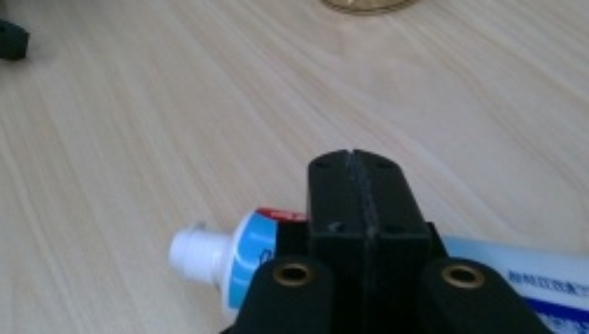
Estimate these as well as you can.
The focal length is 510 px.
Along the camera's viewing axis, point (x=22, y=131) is 25.0 centimeters out.
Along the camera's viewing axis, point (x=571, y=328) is 13.0 centimeters out.
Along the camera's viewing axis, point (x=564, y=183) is 17.9 centimeters out.
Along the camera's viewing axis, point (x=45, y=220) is 21.6 centimeters out.
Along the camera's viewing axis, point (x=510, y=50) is 21.6 centimeters out.
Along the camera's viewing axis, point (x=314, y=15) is 25.3 centimeters out.
